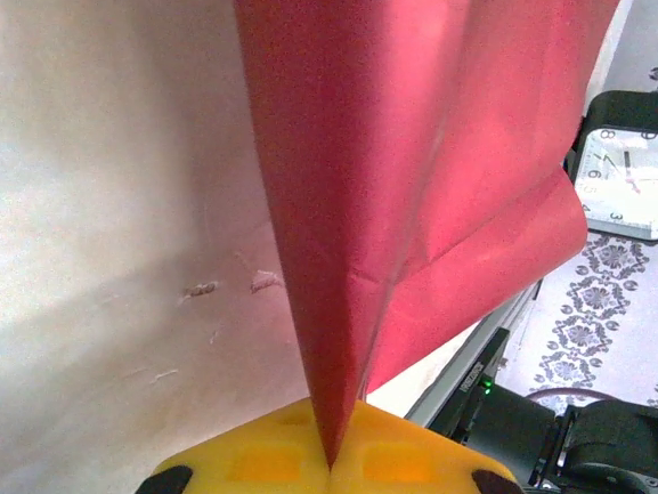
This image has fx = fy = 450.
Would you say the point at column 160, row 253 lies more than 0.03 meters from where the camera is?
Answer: Yep.
